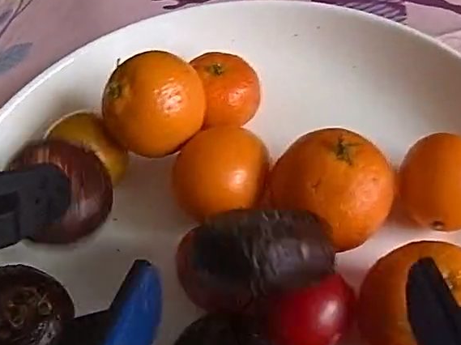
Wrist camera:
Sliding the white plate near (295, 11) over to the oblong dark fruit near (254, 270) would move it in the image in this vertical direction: down.
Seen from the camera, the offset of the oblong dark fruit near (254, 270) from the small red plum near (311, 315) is 1.6 cm to the left, 1.8 cm up and 1.4 cm back.
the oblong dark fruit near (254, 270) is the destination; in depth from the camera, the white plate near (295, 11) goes closer
